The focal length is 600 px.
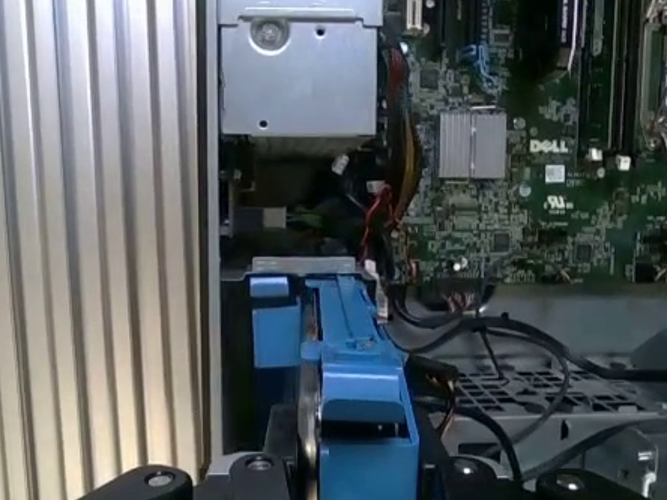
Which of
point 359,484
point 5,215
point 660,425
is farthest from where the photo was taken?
point 5,215

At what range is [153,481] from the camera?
0.349ft

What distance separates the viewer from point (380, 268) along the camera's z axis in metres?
0.348

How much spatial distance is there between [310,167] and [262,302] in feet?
0.510

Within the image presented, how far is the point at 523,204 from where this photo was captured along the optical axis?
403mm

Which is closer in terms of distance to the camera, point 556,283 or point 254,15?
point 254,15

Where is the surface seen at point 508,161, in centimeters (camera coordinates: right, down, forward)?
(11.5, -5.9, 39.9)

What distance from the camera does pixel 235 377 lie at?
26.4 centimetres

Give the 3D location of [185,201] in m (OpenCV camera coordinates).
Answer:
(-0.102, -0.033, 0.404)

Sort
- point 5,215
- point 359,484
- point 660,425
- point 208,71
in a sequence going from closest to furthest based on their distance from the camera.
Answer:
point 359,484
point 208,71
point 660,425
point 5,215

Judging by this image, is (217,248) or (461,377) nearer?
(217,248)

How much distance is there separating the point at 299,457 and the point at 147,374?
0.309 m

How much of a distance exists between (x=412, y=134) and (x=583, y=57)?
15.1cm

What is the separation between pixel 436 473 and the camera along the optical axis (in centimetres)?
12.2

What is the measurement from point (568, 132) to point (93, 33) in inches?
12.69

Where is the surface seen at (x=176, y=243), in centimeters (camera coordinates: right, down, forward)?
(-10.9, -0.4, 40.6)

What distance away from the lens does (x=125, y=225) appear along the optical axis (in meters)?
0.401

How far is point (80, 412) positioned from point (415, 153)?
0.954ft

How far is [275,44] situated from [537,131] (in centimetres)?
22.7

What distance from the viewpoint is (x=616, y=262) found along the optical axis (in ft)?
1.362

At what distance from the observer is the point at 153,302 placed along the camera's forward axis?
0.407 m

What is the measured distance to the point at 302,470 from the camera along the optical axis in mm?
132

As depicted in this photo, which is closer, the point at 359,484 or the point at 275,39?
the point at 359,484
